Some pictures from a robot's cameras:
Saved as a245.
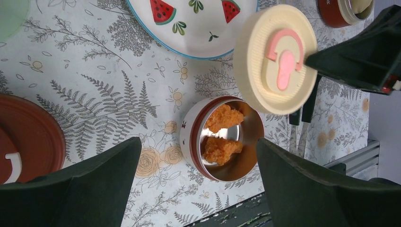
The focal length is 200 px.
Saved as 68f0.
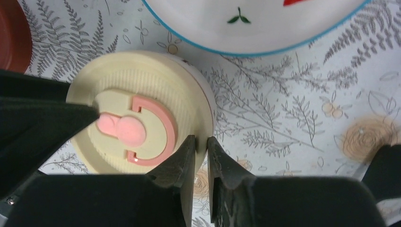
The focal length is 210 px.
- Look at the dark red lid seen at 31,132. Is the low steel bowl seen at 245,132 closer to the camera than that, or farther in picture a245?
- Farther.
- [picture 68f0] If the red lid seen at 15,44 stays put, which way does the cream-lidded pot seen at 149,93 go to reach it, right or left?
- Left.
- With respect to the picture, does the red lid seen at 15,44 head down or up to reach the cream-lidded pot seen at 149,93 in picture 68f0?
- Down.
